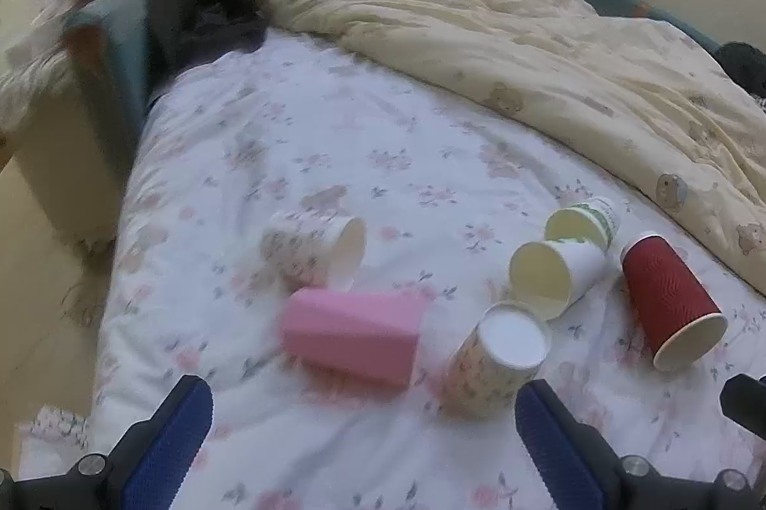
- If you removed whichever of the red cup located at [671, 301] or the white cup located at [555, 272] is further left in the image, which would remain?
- the red cup
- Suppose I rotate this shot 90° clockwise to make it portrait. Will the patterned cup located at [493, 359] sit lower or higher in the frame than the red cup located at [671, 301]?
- higher
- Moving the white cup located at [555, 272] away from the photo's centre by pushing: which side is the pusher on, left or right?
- left
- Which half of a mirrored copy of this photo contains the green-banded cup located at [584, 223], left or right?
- left
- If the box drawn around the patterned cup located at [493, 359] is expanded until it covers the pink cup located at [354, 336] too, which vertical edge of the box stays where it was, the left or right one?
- right
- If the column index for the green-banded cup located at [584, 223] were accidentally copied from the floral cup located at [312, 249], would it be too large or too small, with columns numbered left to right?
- too small
